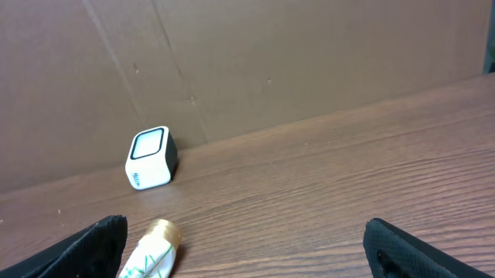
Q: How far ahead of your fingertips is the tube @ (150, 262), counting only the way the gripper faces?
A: Estimated 13 centimetres.
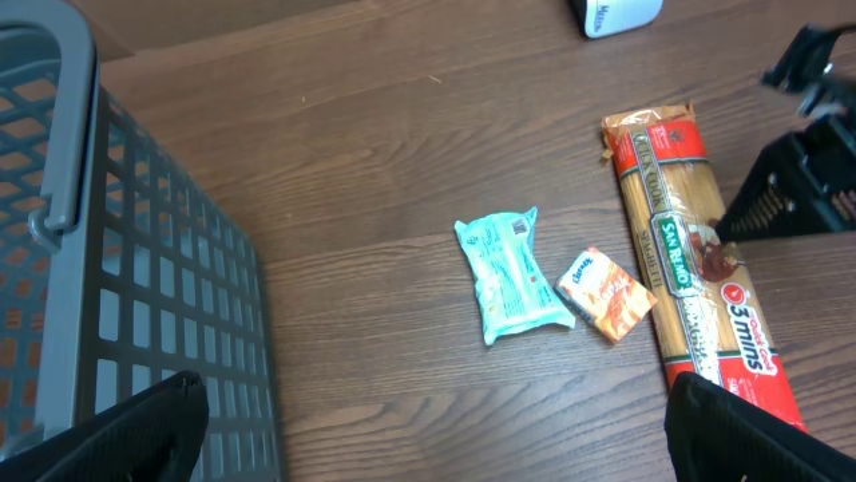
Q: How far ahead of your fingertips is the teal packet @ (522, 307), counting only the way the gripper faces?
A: Estimated 25 centimetres.
